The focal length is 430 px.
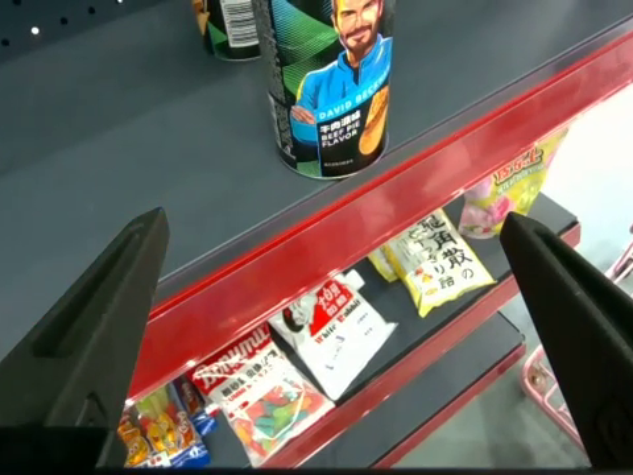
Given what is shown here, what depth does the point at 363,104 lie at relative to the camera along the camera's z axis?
208 millimetres

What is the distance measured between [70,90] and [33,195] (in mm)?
115

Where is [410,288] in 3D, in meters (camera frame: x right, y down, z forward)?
(0.142, 0.077, 0.651)

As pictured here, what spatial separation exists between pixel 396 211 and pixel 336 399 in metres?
0.398

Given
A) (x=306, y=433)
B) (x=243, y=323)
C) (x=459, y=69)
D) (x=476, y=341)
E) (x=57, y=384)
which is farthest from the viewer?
(x=476, y=341)

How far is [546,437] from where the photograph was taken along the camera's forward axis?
101.2 cm

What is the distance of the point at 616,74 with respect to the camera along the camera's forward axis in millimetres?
331

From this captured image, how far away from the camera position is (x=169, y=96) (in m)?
0.310

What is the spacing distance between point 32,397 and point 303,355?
1.765 feet

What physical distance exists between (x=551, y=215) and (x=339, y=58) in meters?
0.673

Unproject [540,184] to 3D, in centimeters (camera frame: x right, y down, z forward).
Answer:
(34.7, -8.2, 68.0)

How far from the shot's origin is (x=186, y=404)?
56.2 centimetres

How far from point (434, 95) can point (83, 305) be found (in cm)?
25.0

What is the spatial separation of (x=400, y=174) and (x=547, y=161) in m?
0.510

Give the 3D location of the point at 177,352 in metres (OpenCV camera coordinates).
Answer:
(-0.070, 0.058, 0.215)

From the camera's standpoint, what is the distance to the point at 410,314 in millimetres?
641

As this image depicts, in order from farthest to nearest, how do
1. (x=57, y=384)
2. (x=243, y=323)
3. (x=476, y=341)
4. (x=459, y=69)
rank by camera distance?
1. (x=476, y=341)
2. (x=459, y=69)
3. (x=243, y=323)
4. (x=57, y=384)

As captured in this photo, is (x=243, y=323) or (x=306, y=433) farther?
(x=306, y=433)

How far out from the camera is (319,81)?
0.190 metres

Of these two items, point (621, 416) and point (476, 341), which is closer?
point (621, 416)

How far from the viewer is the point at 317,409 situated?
569mm

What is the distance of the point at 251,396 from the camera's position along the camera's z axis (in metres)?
0.560

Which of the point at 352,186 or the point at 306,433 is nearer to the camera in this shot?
the point at 352,186
